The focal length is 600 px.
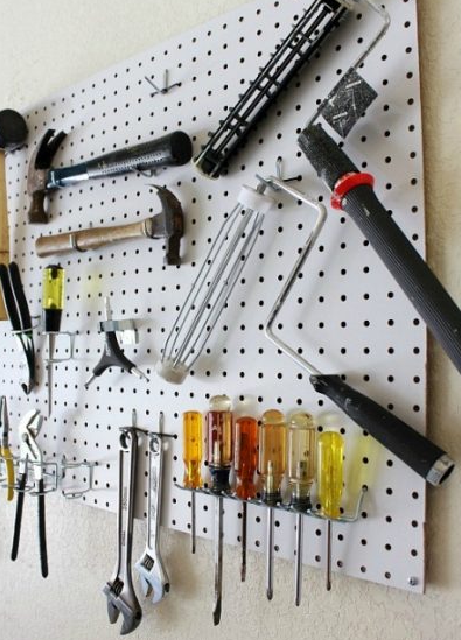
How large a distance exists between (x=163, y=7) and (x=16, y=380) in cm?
74

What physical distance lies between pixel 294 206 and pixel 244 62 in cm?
24

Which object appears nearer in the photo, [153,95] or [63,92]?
[153,95]

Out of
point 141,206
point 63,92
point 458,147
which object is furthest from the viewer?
point 63,92

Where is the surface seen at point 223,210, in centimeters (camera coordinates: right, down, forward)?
(-1, -16, 87)

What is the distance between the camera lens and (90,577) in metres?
1.07

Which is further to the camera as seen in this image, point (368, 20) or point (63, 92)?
point (63, 92)

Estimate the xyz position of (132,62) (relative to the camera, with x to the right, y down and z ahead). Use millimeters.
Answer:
(-167, -438, 1015)

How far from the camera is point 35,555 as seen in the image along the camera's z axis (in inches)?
46.4

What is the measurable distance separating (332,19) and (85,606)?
102 cm

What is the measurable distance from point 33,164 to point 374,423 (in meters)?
0.83

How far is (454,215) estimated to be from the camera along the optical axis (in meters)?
0.67

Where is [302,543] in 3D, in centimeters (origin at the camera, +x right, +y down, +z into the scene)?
(9, 28, 74)

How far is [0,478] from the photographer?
49.1 inches

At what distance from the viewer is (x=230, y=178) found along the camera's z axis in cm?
86

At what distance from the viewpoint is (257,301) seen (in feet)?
2.70

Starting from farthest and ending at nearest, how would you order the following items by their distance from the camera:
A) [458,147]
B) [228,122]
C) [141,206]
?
[141,206], [228,122], [458,147]

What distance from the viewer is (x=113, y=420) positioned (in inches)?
39.2

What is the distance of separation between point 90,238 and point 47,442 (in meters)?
0.40

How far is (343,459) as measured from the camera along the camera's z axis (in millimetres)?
723

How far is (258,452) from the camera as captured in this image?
30.6 inches

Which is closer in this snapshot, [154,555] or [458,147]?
[458,147]

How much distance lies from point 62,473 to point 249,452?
1.47ft
